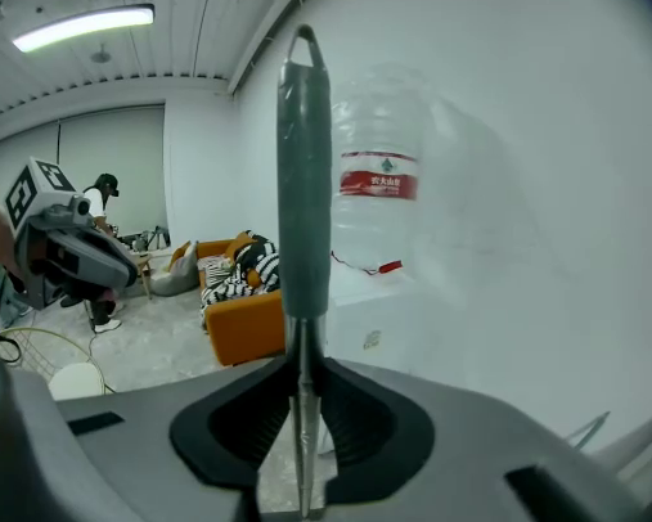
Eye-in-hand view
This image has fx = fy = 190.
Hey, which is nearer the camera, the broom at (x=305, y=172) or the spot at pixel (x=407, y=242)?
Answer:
the broom at (x=305, y=172)
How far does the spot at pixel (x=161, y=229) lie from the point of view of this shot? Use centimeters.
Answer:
245.1 cm
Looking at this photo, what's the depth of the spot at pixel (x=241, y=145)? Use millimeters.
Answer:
2419 mm
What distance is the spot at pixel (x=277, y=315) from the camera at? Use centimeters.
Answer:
110.5 cm
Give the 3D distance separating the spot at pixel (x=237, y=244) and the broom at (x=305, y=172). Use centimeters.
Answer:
230.4 cm
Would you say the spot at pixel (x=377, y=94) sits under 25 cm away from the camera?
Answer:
no
